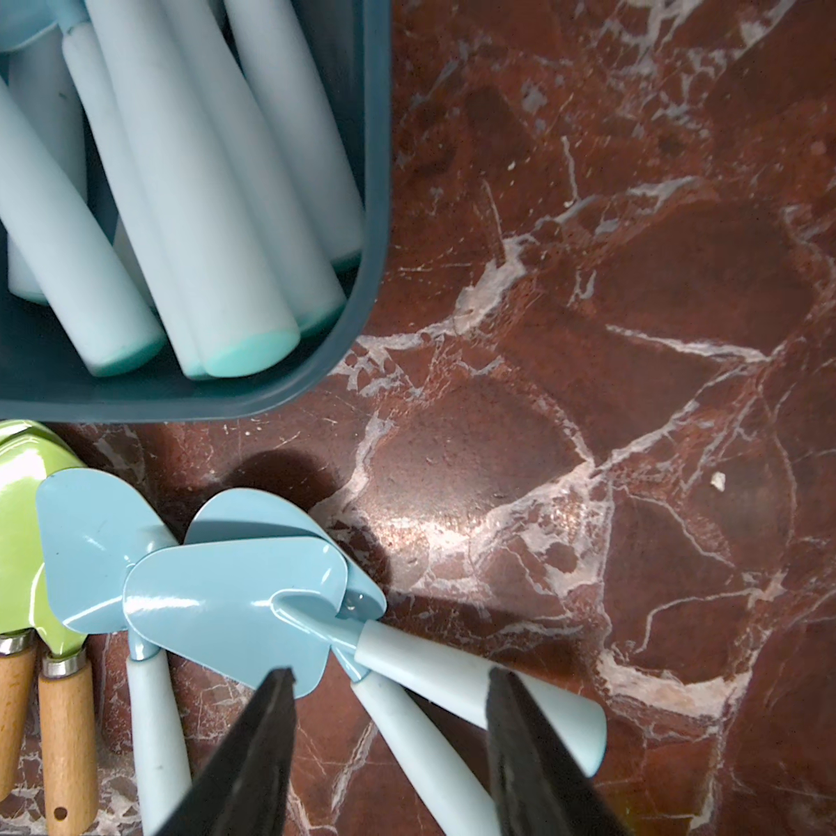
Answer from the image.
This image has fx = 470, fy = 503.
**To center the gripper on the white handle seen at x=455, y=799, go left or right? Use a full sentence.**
Relative to the end effector, the white handle seen at x=455, y=799 falls on the right.

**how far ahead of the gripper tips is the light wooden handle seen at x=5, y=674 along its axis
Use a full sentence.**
The light wooden handle seen at x=5, y=674 lies ahead of the gripper tips, along the gripper axis, by 9.0 cm.

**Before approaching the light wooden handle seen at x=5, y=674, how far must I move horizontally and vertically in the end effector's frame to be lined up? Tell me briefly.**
Go 19.0 cm left and 12.0 cm down.

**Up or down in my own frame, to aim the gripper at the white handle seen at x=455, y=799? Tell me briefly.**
It's down in the gripper's frame.

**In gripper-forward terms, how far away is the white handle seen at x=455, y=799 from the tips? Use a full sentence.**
For the fingertips to be even with the white handle seen at x=455, y=799, the arm must advance 5.4 cm.

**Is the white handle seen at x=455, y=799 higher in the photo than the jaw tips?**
No.

